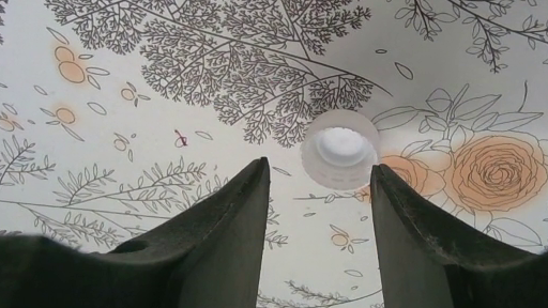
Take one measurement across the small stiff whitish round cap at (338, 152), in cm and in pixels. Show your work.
True size ≈ 3.3 cm
Endpoints: (327, 188), (353, 111)
Apparent size = √((353 − 327)² + (188 − 111)²) = 81 px
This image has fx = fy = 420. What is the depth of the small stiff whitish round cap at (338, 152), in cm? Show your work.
Depth = focal length × true size / apparent size = 420 × 3.3 / 81 = 17.1 cm
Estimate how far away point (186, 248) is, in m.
0.072
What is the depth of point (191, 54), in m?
0.162
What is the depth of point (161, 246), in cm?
7.4
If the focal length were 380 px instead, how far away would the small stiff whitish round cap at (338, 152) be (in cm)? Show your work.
Depth = focal length × true size / apparent size = 380 × 3.3 / 81 = 15.5 cm
